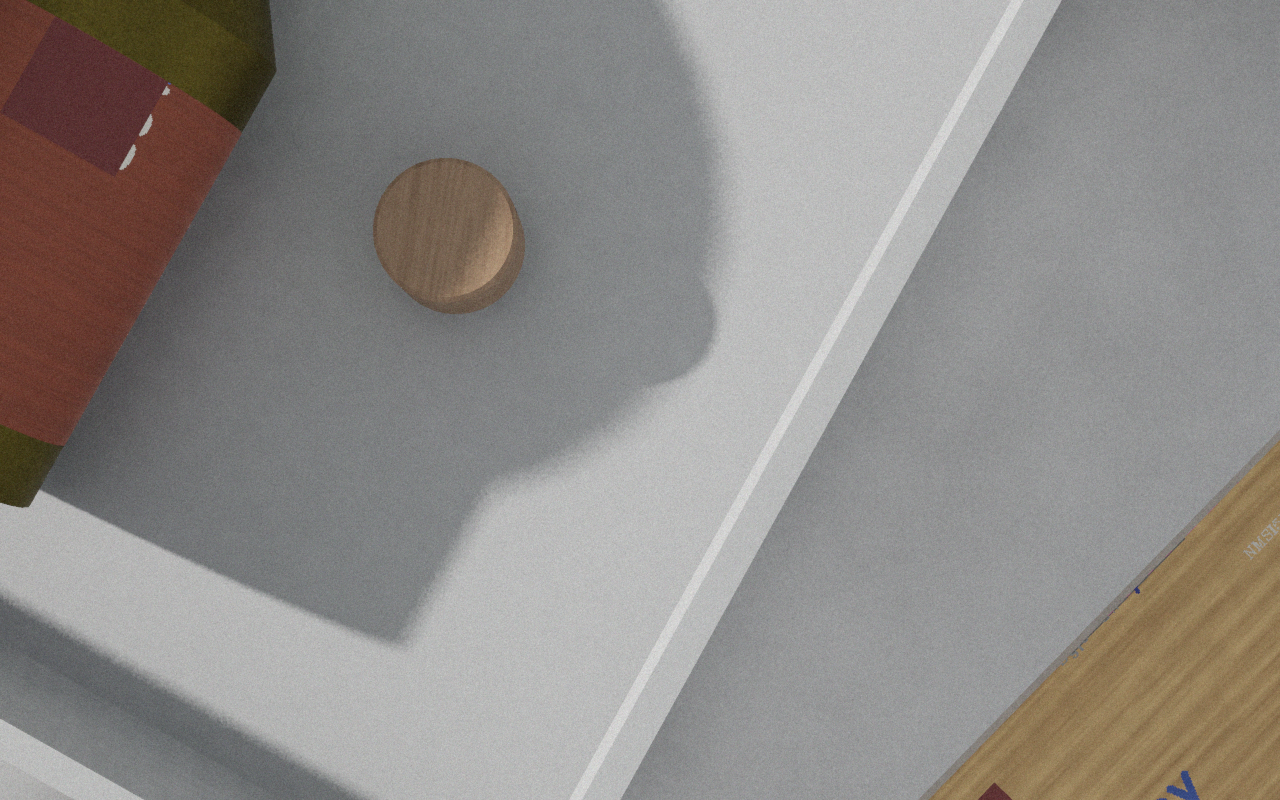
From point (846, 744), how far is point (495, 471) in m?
0.100

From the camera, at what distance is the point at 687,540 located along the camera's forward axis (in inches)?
20.45

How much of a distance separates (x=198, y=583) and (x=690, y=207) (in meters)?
0.139

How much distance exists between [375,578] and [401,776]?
45 millimetres

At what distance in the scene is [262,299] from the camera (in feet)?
1.714

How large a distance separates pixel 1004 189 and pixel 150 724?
0.227m

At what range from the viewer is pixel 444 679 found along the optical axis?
20.39 inches

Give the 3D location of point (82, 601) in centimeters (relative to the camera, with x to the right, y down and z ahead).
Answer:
(-12.5, 4.5, 51.9)

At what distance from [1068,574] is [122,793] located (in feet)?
0.701

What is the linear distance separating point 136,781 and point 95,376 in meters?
0.086

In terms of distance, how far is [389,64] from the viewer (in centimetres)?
52.5

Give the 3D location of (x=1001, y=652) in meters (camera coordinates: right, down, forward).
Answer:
(0.081, 0.057, 0.521)

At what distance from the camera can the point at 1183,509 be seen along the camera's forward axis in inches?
20.57

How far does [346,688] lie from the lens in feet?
1.699

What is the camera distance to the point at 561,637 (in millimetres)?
518

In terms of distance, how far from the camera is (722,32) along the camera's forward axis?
52.5 cm

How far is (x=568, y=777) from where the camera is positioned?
0.517m

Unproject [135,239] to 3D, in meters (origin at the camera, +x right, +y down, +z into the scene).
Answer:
(-0.103, -0.033, 0.473)
